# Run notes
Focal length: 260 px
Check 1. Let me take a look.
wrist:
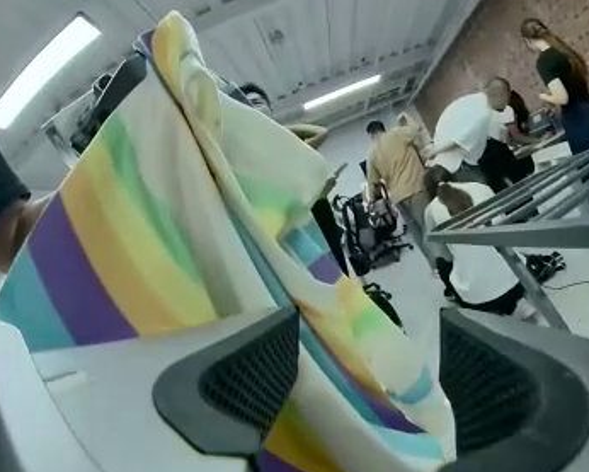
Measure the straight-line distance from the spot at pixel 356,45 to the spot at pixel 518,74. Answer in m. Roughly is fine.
2.0m
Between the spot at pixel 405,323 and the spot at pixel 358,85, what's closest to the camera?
the spot at pixel 405,323
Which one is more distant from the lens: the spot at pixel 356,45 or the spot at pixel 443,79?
the spot at pixel 443,79
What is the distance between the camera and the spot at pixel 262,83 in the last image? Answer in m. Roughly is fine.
3.0m
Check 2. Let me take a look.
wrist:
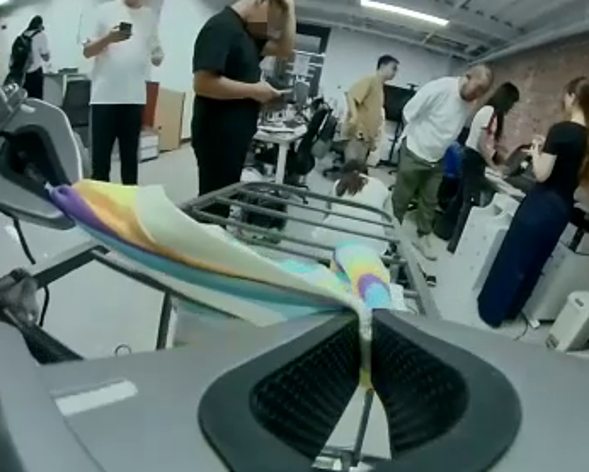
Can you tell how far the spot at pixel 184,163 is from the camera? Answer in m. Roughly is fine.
3.3m
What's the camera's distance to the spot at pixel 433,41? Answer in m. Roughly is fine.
3.1m
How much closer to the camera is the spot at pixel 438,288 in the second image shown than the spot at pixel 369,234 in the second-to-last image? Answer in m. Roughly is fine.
0.7m
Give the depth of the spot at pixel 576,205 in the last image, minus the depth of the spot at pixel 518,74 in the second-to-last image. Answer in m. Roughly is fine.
-0.7m
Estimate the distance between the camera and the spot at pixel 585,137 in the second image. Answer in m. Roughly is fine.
0.7m
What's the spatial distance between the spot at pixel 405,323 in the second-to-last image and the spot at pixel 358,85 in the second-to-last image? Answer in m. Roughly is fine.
3.0m
